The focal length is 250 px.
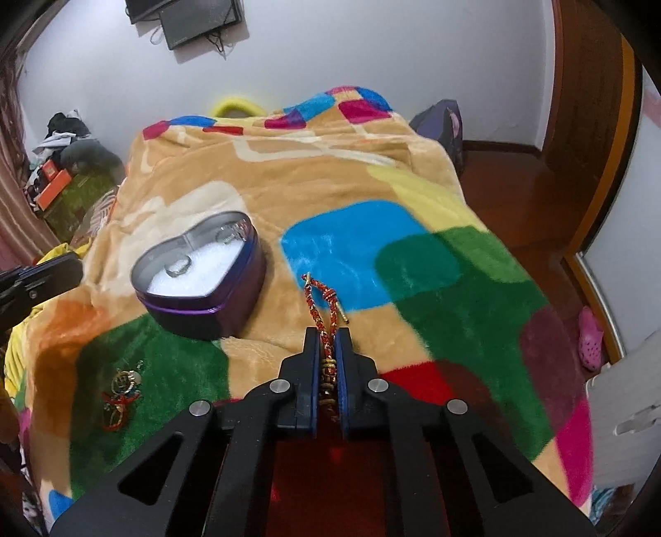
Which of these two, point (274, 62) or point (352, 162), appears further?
point (274, 62)

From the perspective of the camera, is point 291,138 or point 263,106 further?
point 263,106

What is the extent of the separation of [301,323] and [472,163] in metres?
1.61

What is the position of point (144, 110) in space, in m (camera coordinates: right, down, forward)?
(-1.050, -0.965, 1.006)

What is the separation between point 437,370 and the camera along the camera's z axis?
105 mm

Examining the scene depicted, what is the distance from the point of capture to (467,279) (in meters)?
0.15

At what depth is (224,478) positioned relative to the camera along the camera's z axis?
0.04m

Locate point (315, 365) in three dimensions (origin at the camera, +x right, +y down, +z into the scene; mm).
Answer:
(-2, 35, 93)

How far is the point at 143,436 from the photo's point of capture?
9.8cm

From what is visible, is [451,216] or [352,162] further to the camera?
[352,162]

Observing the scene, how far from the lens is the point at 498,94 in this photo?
1005mm

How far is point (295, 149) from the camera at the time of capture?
0.30m

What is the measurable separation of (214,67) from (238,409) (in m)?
1.50

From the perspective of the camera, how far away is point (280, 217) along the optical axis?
215mm

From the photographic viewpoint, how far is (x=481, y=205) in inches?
39.99

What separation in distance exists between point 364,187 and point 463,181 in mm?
1243

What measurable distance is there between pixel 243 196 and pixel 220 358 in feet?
0.58

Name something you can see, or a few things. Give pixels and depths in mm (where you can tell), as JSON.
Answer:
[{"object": "purple heart-shaped tin", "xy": [231, 308], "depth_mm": 133}, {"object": "colourful plush blanket", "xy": [372, 174], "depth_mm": 237}, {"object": "silver ring", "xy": [178, 265]}, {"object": "red braided bracelet", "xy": [320, 303]}]
